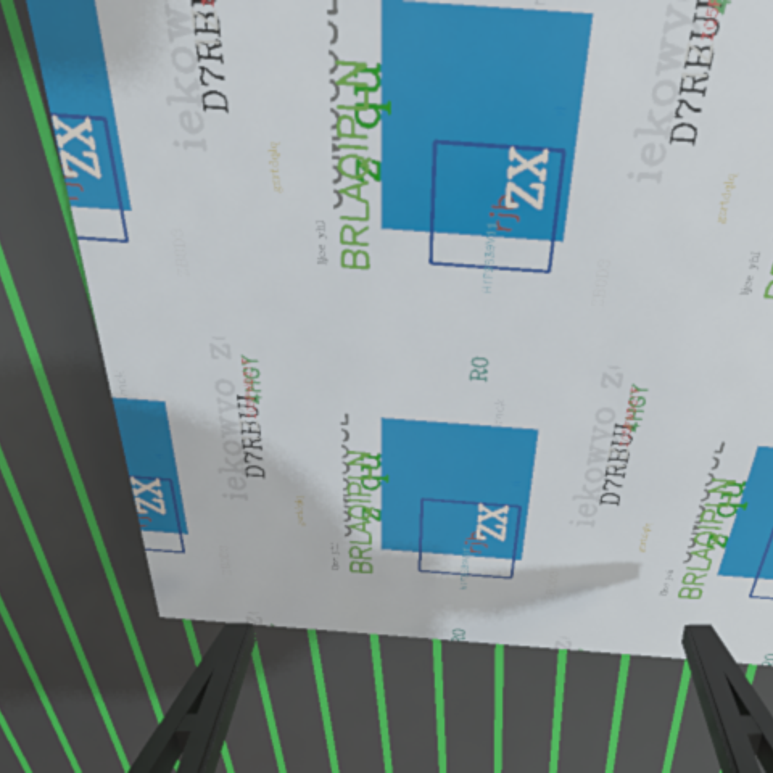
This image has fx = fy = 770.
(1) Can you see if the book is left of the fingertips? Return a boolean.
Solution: false
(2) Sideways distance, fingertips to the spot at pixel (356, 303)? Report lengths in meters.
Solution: Close to 0.017 metres to the left.
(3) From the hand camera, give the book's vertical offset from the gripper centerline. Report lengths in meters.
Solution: 0.050 metres up in the wrist view.
